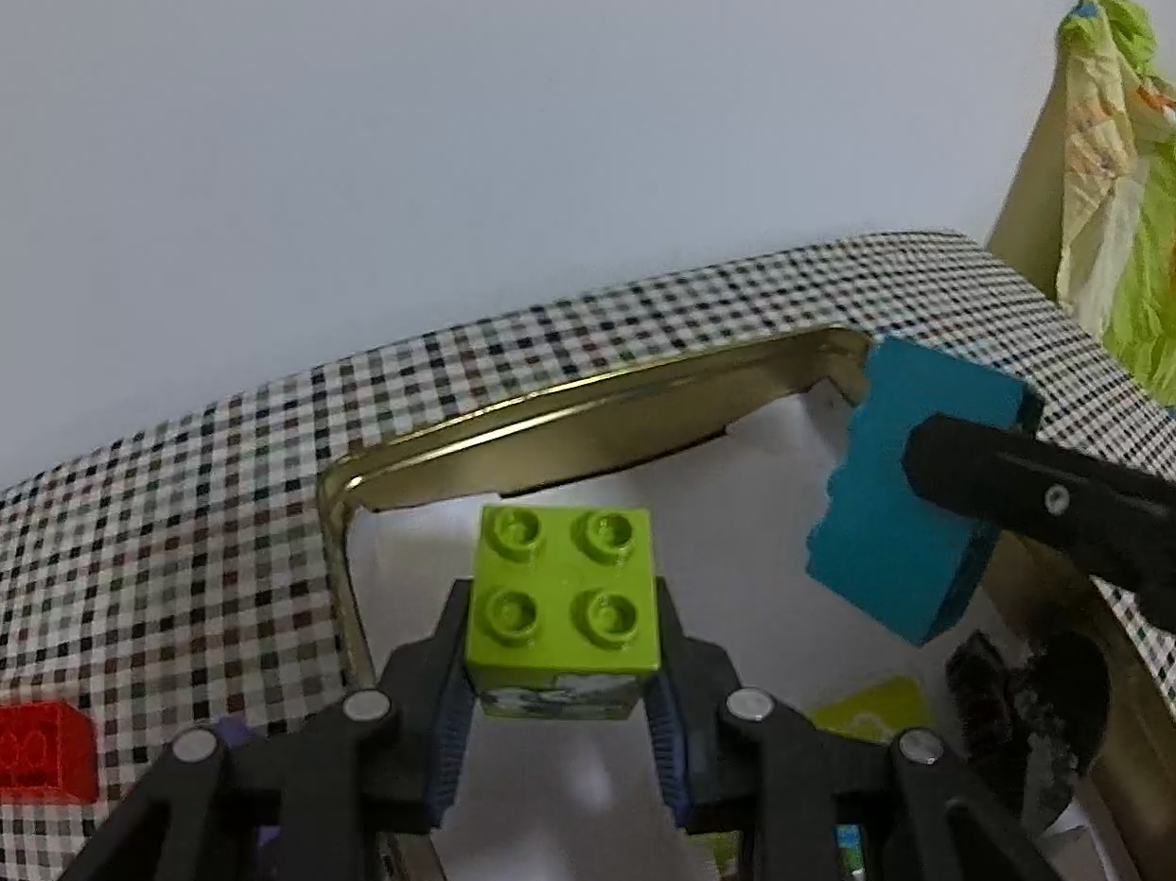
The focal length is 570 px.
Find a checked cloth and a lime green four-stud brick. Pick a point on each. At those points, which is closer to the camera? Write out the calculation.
Checked cloth: at (101, 543), depth ≈ 28.4 cm
Lime green four-stud brick: at (566, 604), depth ≈ 10.0 cm
Comparison: 10.0 < 28.4
Closer to the camera: lime green four-stud brick
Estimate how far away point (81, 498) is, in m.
0.302
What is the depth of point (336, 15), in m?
0.214
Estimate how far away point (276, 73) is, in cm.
22.5
